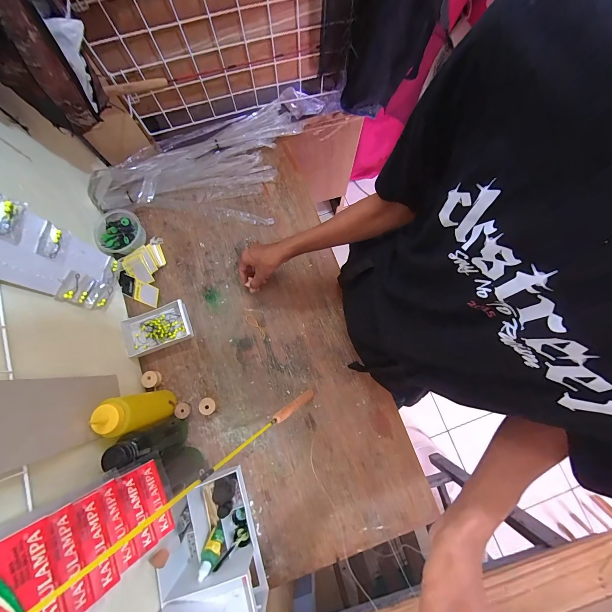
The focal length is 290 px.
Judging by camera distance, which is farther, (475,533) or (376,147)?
(376,147)

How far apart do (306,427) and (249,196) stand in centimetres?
55.6

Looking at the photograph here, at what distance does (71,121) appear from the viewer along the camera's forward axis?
0.521m

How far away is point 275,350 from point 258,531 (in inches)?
13.93

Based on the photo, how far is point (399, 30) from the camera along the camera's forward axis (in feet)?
1.928

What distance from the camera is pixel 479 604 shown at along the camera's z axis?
0.252 metres

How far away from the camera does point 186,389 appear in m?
0.620

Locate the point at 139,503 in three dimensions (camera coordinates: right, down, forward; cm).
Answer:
(-22.8, 27.1, 39.1)

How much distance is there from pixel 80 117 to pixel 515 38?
2.116 ft

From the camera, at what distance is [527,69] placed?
194mm

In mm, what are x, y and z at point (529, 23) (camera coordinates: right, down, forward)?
(146, -185, 187)

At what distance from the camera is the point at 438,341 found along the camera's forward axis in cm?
34.4

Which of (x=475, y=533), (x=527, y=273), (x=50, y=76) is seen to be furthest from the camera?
(x=50, y=76)

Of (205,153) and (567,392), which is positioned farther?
(205,153)

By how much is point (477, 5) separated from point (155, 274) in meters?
1.685

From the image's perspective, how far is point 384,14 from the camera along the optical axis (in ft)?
1.771

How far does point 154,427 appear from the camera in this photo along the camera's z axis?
0.522 m

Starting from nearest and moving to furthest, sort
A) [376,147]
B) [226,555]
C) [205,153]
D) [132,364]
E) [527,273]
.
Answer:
[527,273]
[226,555]
[132,364]
[205,153]
[376,147]

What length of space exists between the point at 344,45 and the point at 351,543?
108.0 centimetres

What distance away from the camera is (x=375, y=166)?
158.2 centimetres

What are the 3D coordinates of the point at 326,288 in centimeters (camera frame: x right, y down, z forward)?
(4.8, -4.1, 65.7)

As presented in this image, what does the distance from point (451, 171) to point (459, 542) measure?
14.38 inches

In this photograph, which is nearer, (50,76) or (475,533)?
(475,533)
